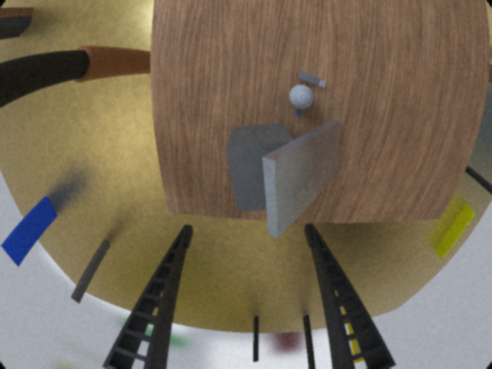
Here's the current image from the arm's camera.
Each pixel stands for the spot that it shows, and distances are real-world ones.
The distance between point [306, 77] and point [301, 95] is 48 mm.
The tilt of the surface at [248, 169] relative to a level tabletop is 0°.
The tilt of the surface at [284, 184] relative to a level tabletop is 47°.
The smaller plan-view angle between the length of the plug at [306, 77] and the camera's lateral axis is 14°.
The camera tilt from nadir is 32°.
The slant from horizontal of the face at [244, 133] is 90°.
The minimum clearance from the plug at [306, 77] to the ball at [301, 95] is 11 mm.
